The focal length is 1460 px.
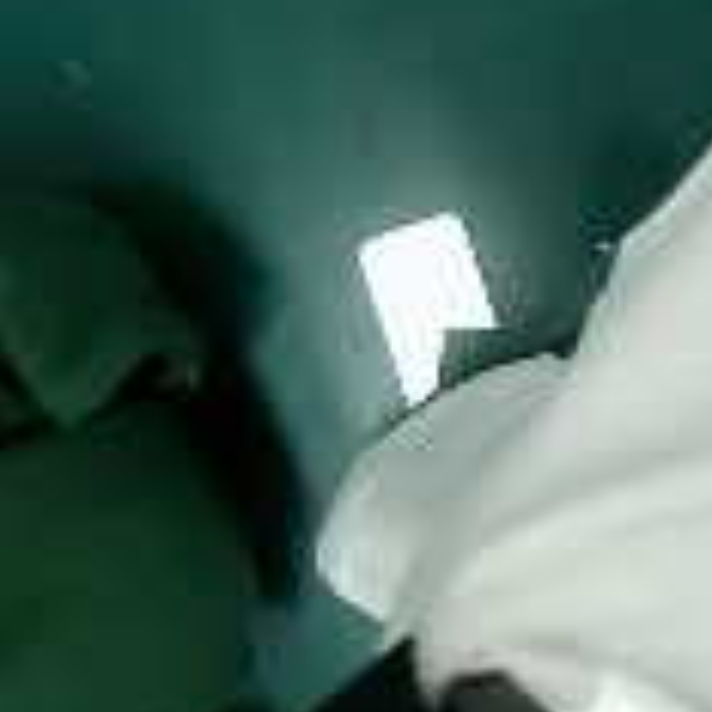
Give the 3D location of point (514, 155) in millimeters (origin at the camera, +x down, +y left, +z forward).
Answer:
(-48, -38, 351)

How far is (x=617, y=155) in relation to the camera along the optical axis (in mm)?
347

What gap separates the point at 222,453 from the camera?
371mm

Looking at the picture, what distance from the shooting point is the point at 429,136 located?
0.355 metres

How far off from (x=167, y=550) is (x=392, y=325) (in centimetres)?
8.2

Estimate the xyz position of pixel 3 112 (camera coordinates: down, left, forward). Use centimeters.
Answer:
(-6.1, 8.9, 37.9)

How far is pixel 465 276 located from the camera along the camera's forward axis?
355mm

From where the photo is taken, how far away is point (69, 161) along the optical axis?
0.376 meters

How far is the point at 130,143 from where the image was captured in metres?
0.372

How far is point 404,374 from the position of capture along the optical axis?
359mm

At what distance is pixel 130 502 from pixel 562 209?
0.123 metres

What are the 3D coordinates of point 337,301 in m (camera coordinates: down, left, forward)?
(-0.013, 0.004, 0.362)

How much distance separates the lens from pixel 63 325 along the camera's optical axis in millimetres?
303

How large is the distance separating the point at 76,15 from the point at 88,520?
5.33 inches

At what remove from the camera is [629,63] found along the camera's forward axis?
1.133ft

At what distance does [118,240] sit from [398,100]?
0.076 metres

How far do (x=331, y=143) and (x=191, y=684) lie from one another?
134mm

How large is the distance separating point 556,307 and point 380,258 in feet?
0.146
